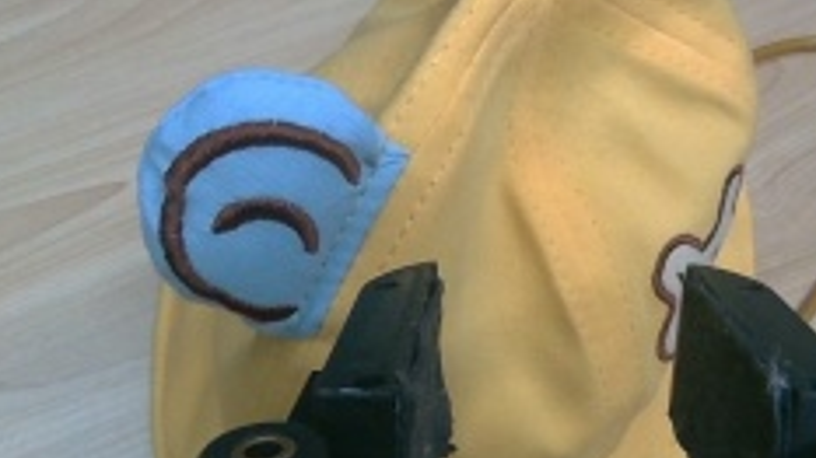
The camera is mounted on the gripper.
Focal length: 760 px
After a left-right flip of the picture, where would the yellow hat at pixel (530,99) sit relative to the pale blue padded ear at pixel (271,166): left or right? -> left
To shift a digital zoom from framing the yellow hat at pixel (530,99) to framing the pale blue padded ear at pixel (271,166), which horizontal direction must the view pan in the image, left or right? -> left
